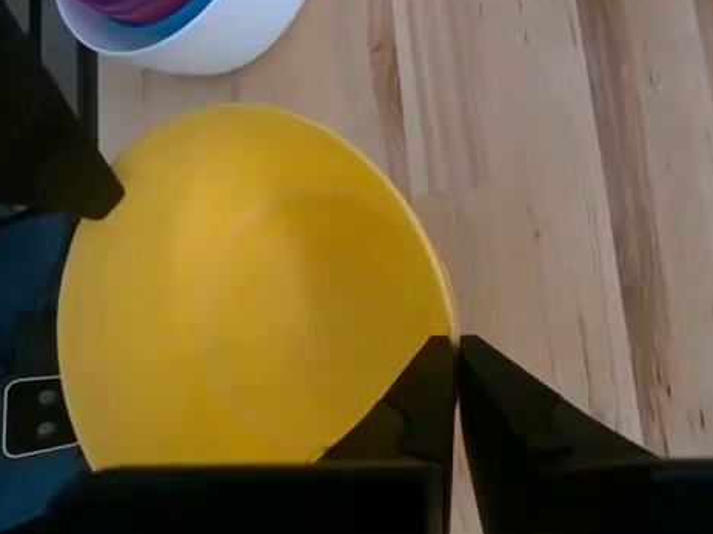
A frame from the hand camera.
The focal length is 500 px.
I need to know if pixel (80, 282) is closer than 7.3 centimeters to the camera.
A) No
B) Yes
-> A
How far into the scene is pixel (565, 171), counting from the camera?
A) 35.4 centimeters
B) 12.9 centimeters
C) 21.4 centimeters
-> C
What's the distance from my viewpoint to pixel (428, 210)?
A) 24.5 centimeters
B) 17.3 centimeters
-> A
So is pixel (585, 82) further from the camera than 10 centimeters, would you say?
A) No
B) Yes
-> B
Camera distance of pixel (277, 267)?
A) 25.2 centimeters
B) 16.5 centimeters
-> B
What distance separates pixel (585, 82) from pixel (428, 210)?
A) 14.8 centimeters
B) 5.7 centimeters
C) 9.2 centimeters
-> C
how far is it pixel (179, 291) to pixel (142, 193)
A) 2.2 centimeters
B) 1.4 centimeters
C) 3.4 centimeters
-> C
Quick one: depth of pixel (142, 193)?
A) 15.5 centimeters
B) 29.2 centimeters
C) 55.0 centimeters
D) 103.4 centimeters
-> A
